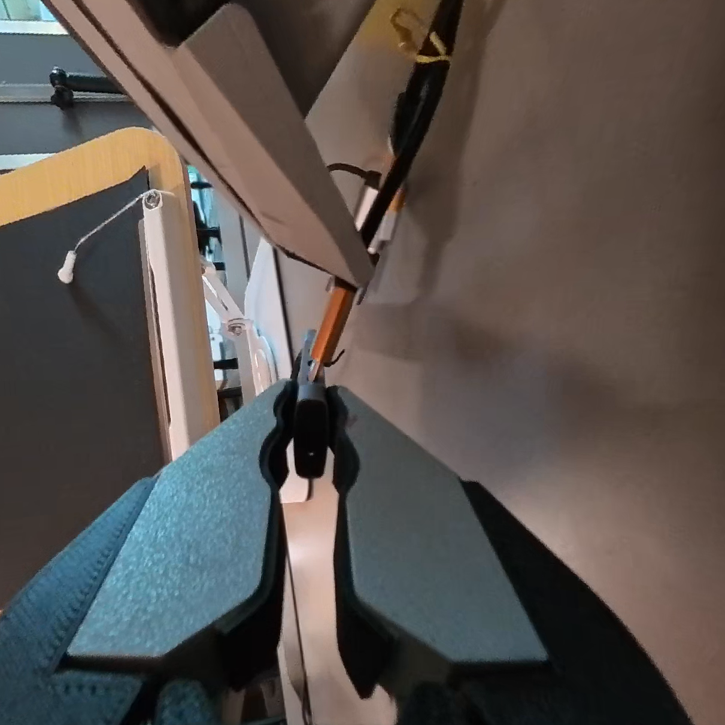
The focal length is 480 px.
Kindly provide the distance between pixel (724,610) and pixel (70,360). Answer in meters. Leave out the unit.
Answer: 0.366
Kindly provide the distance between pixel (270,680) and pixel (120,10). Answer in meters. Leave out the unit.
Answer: 1.238
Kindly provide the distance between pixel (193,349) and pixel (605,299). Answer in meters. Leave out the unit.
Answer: 0.248
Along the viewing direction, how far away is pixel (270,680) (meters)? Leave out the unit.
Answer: 1.006
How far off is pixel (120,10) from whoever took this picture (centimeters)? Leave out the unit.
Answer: 8.7
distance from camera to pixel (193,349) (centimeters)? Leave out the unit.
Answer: 30.4
